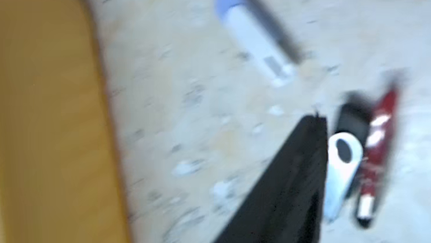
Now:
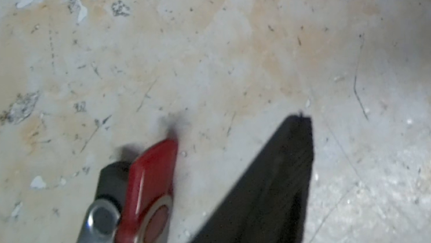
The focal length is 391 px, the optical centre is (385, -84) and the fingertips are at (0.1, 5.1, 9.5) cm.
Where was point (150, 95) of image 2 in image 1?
[373, 52]
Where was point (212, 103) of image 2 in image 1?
[430, 66]
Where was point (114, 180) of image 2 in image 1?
[351, 119]
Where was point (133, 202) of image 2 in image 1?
[373, 141]
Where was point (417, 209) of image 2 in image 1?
out of view
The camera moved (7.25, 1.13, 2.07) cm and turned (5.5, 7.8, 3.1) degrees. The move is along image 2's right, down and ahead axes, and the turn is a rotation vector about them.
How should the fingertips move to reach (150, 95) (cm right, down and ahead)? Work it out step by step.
Same point in image 1: (373, 52)
Lens distortion: small
Without the rotation = (373, 52) rotated by (-5.5, -7.8, -3.1) degrees = (326, 100)
Parallax in x = 326 - 150 = 176 px
Pixels from centre = 326 - 385 = -59 px
Depth = (focal length × move right - pixels from centre × move ahead) / parallax = (391 × 7.25 - (-59) × 2.07) / 176 = (2834.75 - (-122.13)) / 176 = 2956.88 / 176 = 16.8 cm
Right of the camera ≈ -10.2 cm
Down from the camera ≈ 7.2 cm
From the fingertips = (right, down, depth) - fingertips = (-10.2, 7.2, 16.8) - (0.1, 5.1, 9.5) = (-10.3, 2.1, 7.3) cm
If I closed now, would that point be between the fingertips? no
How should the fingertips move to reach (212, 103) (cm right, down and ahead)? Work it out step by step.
Same point in image 1: (430, 66)
Lens distortion: small
Without the rotation = (430, 66) rotated by (-5.5, -7.8, -3.1) degrees = (387, 108)
Parallax in x = 387 - 212 = 175 px
Pixels from centre = 387 - 385 = 2 px
Depth = (focal length × move right - pixels from centre × move ahead) / parallax = (391 × 7.25 - 2 × 2.07) / 175 = (2834.75 - 4.14) / 175 = 2830.61 / 175 = 16.2 cm
Right of the camera ≈ -7.2 cm
Down from the camera ≈ 7.2 cm
From the fingertips = (right, down, depth) - fingertips = (-7.2, 7.2, 16.2) - (0.1, 5.1, 9.5) = (-7.3, 2.1, 6.7) cm
If I closed now, would that point be between the fingertips? no
